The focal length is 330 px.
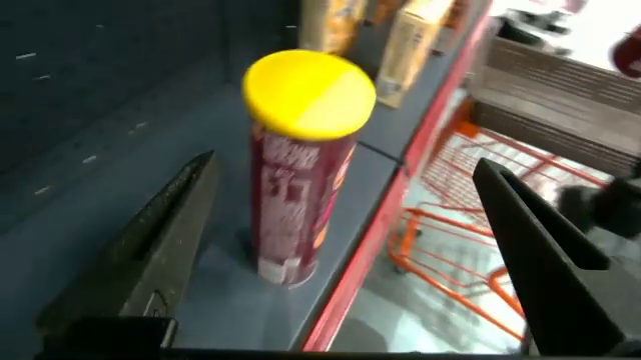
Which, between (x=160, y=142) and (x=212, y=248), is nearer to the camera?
(x=212, y=248)

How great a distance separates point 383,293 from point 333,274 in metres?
1.020

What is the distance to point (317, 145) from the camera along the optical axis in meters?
0.175

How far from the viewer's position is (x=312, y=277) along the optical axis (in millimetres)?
328

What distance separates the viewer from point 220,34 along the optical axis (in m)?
0.449

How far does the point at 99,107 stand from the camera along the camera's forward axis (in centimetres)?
34.0

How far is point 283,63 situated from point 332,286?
226 mm

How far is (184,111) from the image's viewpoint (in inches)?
17.68

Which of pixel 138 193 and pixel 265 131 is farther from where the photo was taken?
pixel 138 193

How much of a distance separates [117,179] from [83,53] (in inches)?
5.22

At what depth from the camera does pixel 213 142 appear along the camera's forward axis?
0.421 m

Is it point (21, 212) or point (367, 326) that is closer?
point (21, 212)

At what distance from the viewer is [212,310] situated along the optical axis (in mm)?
295

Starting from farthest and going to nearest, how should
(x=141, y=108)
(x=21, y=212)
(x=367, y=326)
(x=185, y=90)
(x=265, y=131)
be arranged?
(x=367, y=326), (x=185, y=90), (x=141, y=108), (x=21, y=212), (x=265, y=131)

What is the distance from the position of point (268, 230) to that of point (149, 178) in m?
0.206

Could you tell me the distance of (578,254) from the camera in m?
0.080

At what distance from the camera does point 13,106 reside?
0.272 m

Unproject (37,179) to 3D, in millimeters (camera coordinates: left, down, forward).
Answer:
(277, -6, 316)

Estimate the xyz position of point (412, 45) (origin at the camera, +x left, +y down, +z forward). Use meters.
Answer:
(-0.123, -0.188, 0.435)

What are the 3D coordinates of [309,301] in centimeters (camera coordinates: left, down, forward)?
(1.0, 11.1, 31.3)

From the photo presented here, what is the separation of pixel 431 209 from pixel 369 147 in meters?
1.153

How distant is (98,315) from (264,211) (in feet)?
0.543

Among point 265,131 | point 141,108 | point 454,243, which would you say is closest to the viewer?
point 265,131
